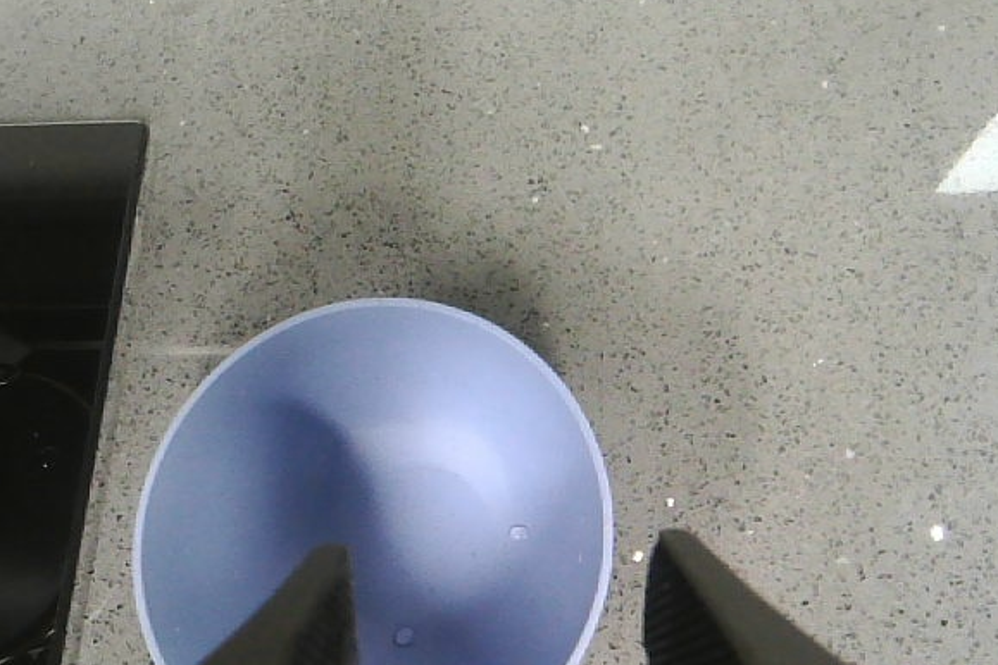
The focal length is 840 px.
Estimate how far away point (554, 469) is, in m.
0.28
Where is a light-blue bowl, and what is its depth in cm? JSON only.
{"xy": [395, 431], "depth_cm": 31.8}
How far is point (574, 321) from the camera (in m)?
0.35
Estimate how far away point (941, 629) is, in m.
0.30
